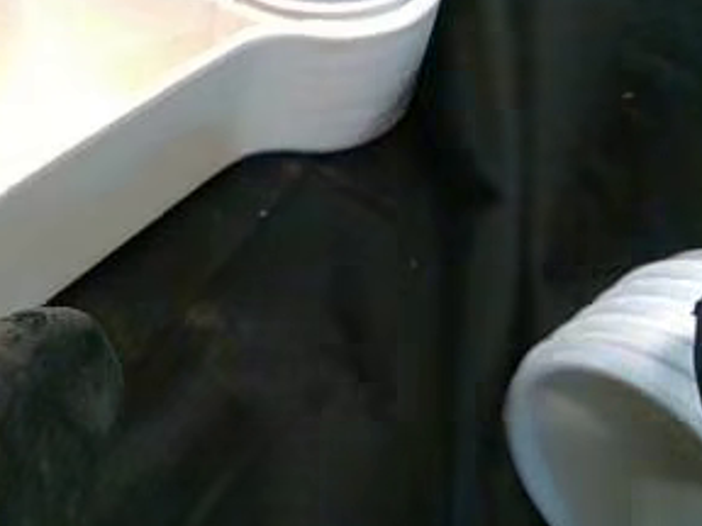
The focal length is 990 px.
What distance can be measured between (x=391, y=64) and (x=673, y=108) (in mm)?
60

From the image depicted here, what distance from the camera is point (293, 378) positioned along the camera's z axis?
0.156 metres

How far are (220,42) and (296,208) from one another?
1.32 inches

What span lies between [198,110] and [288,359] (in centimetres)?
4.5

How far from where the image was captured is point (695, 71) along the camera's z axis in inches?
8.14

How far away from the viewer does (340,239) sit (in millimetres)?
179

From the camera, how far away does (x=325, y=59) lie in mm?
179

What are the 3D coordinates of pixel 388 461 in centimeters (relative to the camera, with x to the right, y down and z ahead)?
(0.6, 2.9, 14.8)

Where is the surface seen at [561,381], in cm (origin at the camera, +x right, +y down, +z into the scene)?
(2.8, 1.6, 13.5)

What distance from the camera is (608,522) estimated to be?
13.7 cm

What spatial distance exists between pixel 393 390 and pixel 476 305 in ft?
0.072

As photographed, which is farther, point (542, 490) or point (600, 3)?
point (600, 3)

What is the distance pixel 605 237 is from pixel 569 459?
54 mm

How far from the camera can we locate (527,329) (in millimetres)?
164

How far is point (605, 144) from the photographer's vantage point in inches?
7.65

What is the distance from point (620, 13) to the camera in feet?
0.721

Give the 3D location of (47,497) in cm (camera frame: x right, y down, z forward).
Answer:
(-2.5, 1.9, 8.0)

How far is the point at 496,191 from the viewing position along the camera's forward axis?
0.599ft

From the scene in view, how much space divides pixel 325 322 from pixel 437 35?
0.076 metres

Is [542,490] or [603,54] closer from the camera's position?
[542,490]
